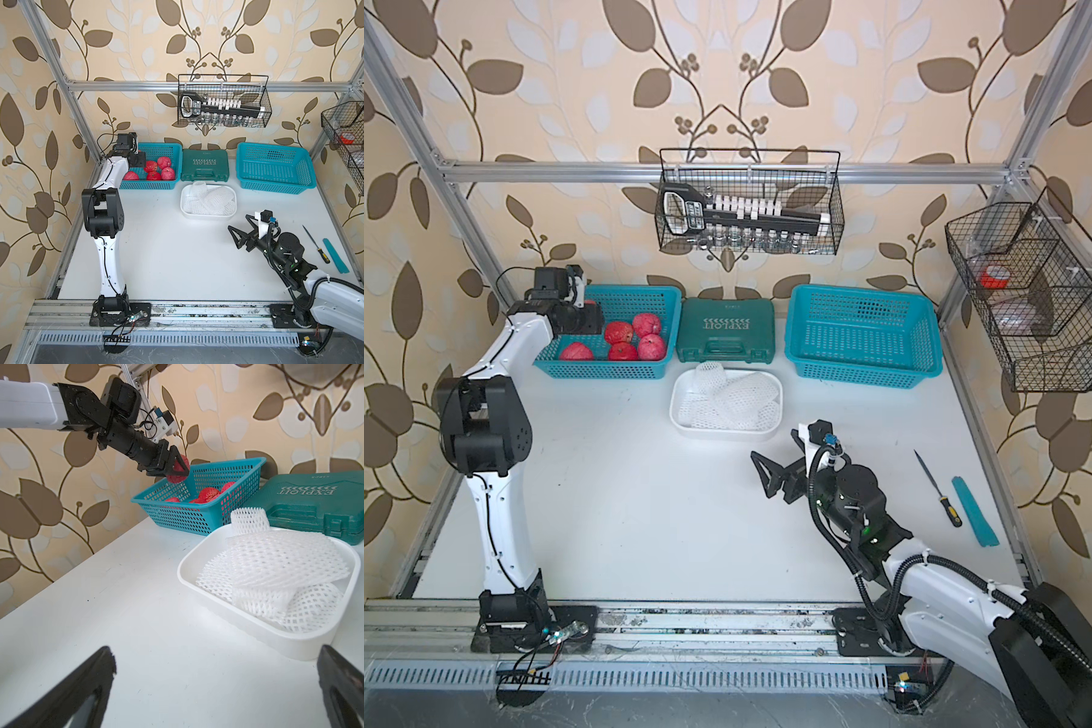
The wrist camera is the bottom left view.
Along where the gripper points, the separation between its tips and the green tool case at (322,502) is 31 centimeters.
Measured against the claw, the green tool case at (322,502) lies right.
